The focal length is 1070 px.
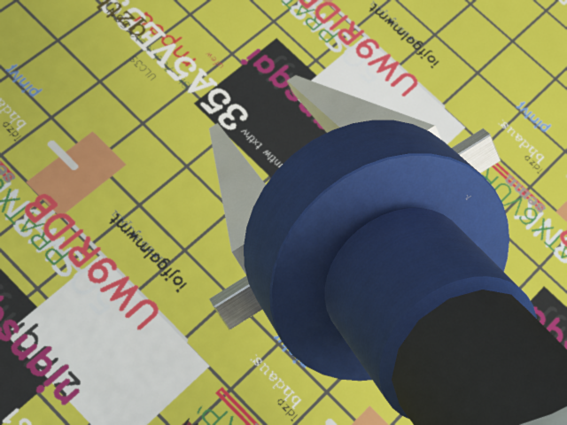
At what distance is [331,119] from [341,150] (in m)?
0.078

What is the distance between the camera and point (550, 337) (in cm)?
28.1

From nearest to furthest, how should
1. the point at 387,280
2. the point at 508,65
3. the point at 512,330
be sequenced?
the point at 512,330, the point at 387,280, the point at 508,65

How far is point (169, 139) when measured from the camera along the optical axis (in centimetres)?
60.3

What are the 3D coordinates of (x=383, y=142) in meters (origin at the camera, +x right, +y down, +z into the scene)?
(0.031, -0.022, 0.333)

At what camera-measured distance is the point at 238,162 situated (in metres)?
0.418

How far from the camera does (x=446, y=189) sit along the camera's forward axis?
0.337m

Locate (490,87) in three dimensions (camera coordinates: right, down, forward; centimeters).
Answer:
(12.7, -7.7, 65.4)

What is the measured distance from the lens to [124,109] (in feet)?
1.988

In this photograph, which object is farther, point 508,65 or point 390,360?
point 508,65

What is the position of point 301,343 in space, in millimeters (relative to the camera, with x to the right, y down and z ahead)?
(6, 42, 346)

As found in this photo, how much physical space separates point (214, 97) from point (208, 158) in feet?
0.129

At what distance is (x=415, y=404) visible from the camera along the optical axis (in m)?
0.286

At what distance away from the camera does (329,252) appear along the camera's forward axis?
13.11 inches

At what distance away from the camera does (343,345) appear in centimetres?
35.2

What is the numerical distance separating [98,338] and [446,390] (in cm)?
30.8

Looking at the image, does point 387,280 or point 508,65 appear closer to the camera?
point 387,280

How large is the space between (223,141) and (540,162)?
265 mm

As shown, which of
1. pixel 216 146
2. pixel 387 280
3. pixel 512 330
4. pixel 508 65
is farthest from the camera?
pixel 508 65

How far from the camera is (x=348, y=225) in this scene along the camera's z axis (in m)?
0.331

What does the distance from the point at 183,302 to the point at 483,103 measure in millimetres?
224

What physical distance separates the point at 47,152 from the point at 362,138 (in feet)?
0.965
